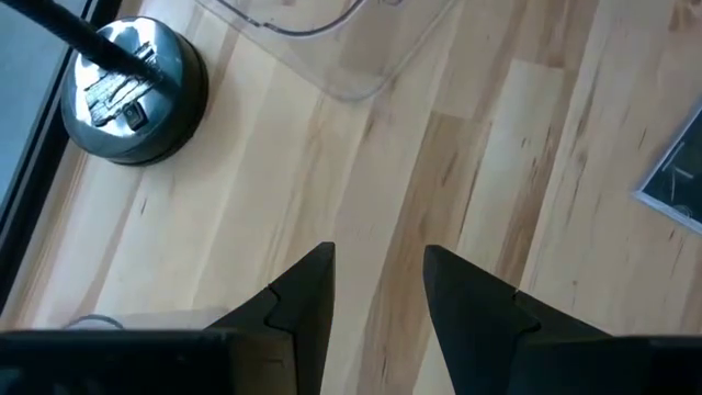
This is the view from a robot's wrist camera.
How far is point 384,150 from me, looking through this camera? Answer in cm. A rough figure will do.

26 centimetres

How much is the distance from point 292,149 to point 384,150? Answer in cm. A rough figure will do.

7 centimetres

For this image, determine the depth of point 181,61. Answer in cm. A rough figure will do.

29 centimetres

How far off is point 340,38 from point 276,314? Answer in cm. A rough figure will do.

27 centimetres

If you stretched a string from point 244,177 straight to point 176,145, how long would it be? Answer in cm. A rough figure will do.

7 centimetres

Assess if point 244,177 is at a larger distance from the camera than point 276,314.

Yes

